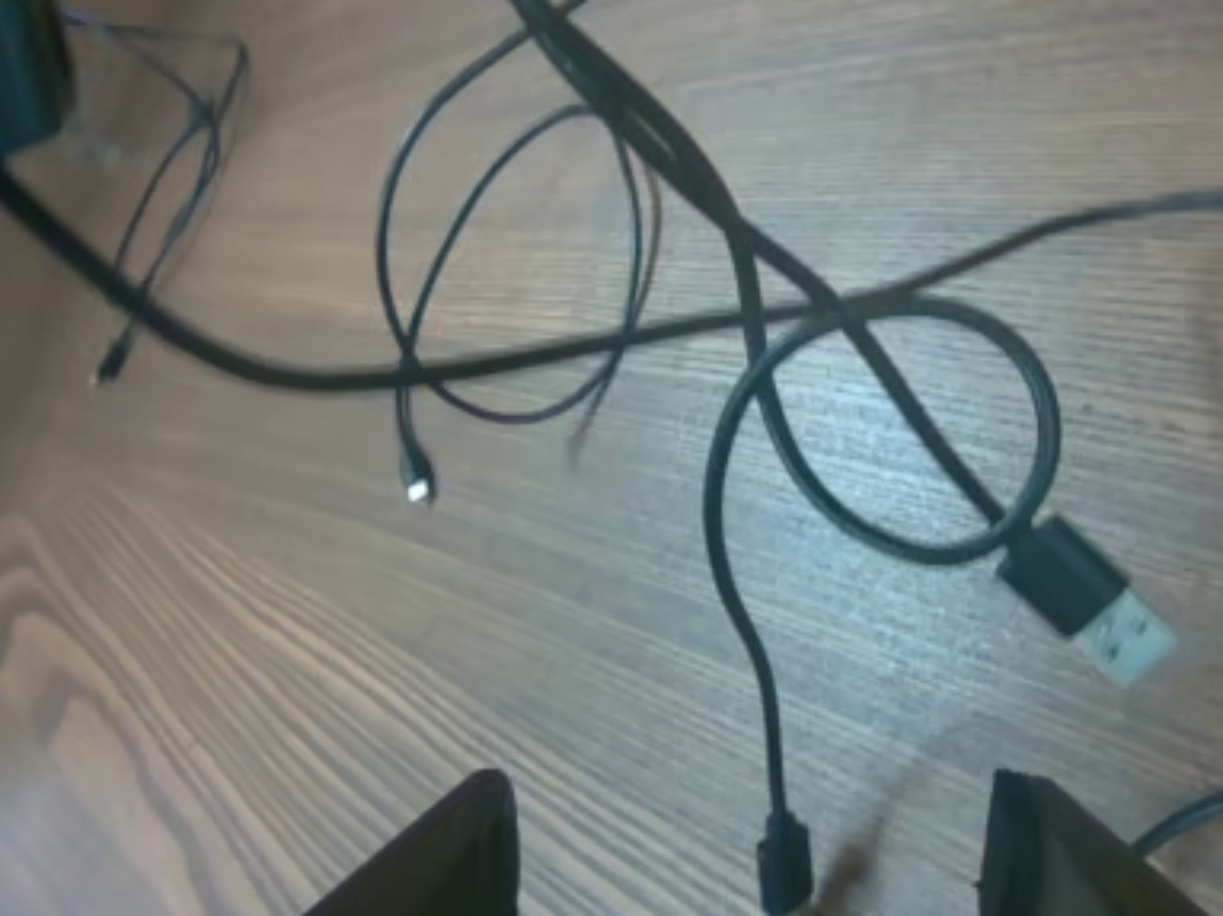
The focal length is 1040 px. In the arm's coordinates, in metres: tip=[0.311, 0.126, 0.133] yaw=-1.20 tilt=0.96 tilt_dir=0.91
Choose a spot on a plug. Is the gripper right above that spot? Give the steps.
Plug: at (787, 844)
Spot straight below the gripper: (1198, 828)
Offset right in the image ≈ -0.095 m
Offset up in the image ≈ -0.004 m
Image right, in the arm's axes = (cos(yaw), sin(yaw)) = (cos(-1.20), sin(-1.20)) = (0.362, -0.932)
Image up, in the arm's axes = (-sin(yaw), cos(yaw)) = (0.932, 0.362)
Move = offset right × image right + offset up × image up = -0.095 × (0.362, -0.932) + (-0.004) × (0.932, 0.362) = (-0.038, 0.087) m
Goal = tip + move = (0.311, 0.126) + (-0.038, 0.087) = (0.273, 0.213) m
Length of the move = √((-0.038)² + 0.087²) = 0.095 m
Lined up (within 0.02 m)? 0.095 ≥ 0.02, so no
